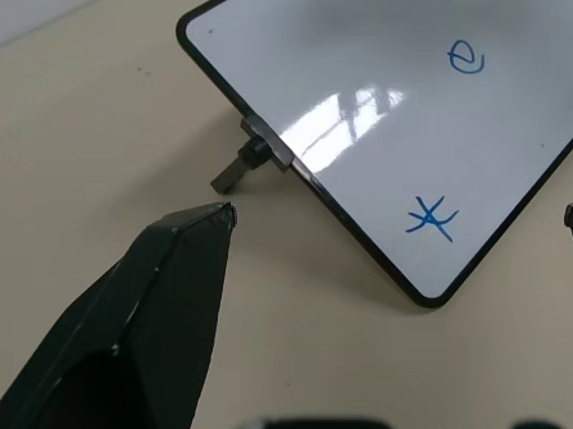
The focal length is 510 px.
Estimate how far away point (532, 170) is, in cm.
27.6
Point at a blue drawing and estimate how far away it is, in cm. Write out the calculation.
Location: (459, 45)
Edge pixels: (451, 47), (480, 71)
Apparent size = √((480 − 451)² + (71 − 47)²) = 38 px
Real size ≈ 2.1 cm
Depth = focal length × real size / apparent size = 510 × 2.1 / 38 = 28.2 cm
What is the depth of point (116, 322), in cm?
6.0
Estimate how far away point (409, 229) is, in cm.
24.1
